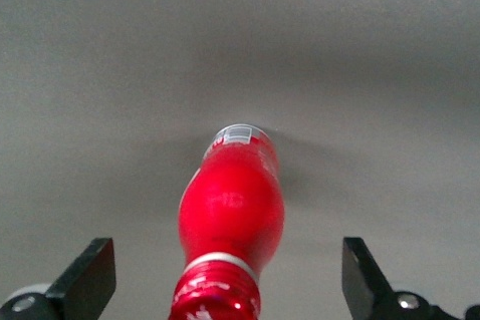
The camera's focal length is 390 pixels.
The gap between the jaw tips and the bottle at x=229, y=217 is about 14 mm.
